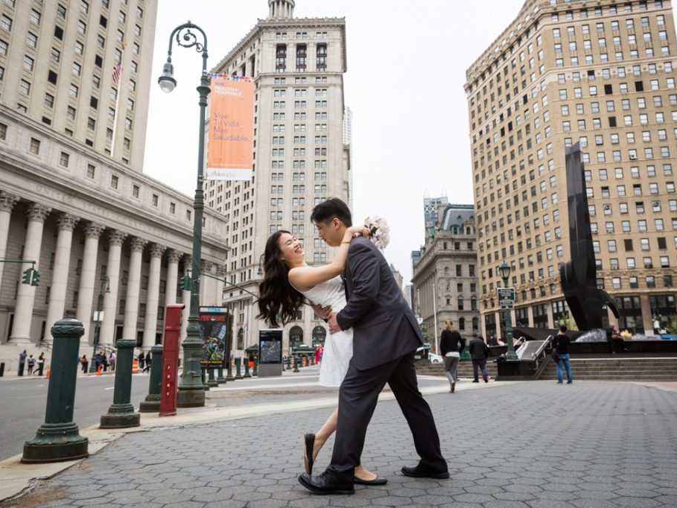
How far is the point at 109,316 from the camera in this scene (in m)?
45.8

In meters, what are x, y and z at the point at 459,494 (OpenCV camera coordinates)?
(0.80, 1.59, 2.99)

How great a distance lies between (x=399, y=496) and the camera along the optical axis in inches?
118

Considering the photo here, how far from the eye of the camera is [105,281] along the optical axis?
43756 millimetres

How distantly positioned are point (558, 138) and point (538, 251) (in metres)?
17.3

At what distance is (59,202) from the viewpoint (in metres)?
42.0

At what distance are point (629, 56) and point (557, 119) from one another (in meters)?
15.3

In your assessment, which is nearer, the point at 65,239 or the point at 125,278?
the point at 65,239

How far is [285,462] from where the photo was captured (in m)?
4.18

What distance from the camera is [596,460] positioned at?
3.93 metres

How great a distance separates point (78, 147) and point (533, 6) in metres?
72.9

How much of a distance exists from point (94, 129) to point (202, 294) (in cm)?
2308

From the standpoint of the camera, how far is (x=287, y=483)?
3412mm

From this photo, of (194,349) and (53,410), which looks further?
(194,349)

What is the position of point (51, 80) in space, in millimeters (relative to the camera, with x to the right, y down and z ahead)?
(-30221, -18251, 48371)

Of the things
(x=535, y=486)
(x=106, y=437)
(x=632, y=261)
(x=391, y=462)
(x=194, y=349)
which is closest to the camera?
(x=535, y=486)

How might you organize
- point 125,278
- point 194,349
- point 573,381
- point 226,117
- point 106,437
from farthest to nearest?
point 125,278, point 573,381, point 226,117, point 194,349, point 106,437

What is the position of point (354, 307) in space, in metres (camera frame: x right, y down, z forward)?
(0.11, 0.38, 3.22)

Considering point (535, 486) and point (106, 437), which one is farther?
point (106, 437)

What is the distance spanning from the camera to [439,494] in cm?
303

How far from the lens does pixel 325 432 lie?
3472mm

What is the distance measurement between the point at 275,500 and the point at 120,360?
4.90 m

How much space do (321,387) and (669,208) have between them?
6937 cm
